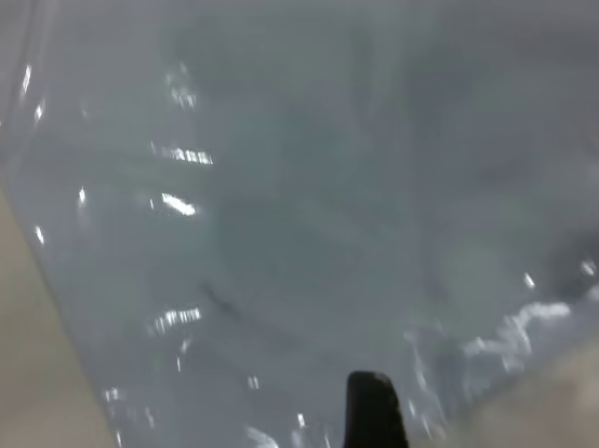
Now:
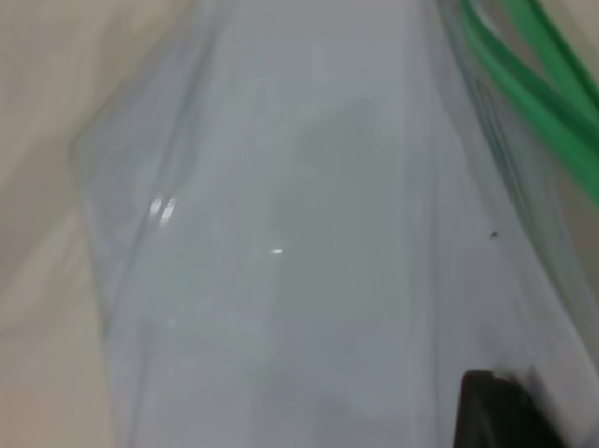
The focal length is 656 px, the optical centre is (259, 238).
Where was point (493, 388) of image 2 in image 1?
on the gripper
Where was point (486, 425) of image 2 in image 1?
on the gripper
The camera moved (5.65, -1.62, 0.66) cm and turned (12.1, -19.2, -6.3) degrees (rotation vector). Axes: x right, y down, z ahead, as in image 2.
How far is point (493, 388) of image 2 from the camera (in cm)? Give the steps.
Match in image 1: it moves with the camera, so can't triangulate
Depth ≈ 11.5 cm
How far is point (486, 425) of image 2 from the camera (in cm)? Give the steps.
Match in image 1: it moves with the camera, so can't triangulate
Depth ≈ 10.3 cm
